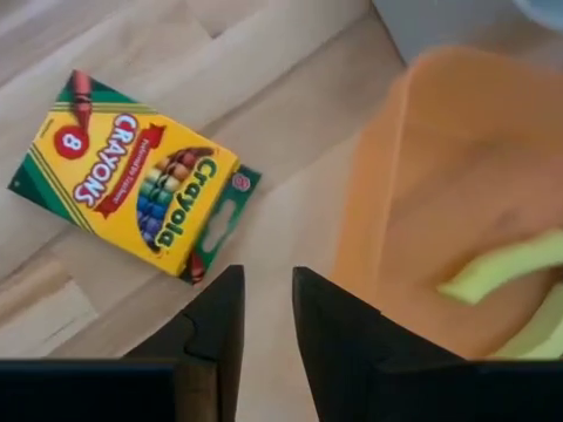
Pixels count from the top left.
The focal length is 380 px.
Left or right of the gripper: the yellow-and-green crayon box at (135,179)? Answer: Left.
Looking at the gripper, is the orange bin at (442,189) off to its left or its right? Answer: Right.
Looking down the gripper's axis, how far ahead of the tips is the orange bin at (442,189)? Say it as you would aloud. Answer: One hundred twenty-two millimetres.
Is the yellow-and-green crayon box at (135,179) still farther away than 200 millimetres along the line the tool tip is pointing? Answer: No.
